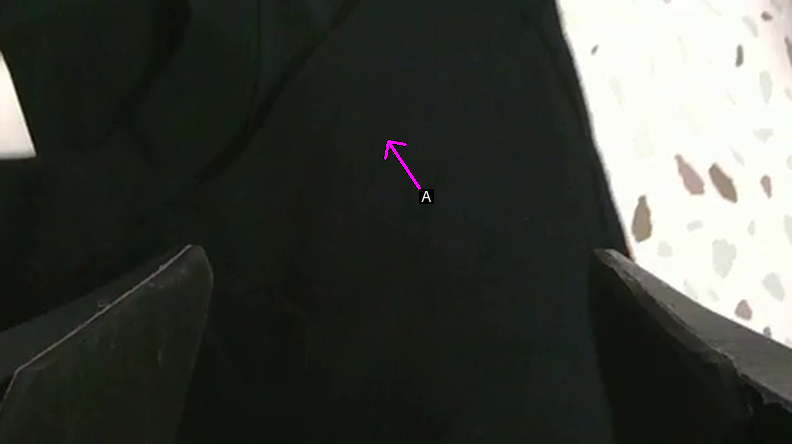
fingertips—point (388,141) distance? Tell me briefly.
Around 6.1 cm to point (388,141).
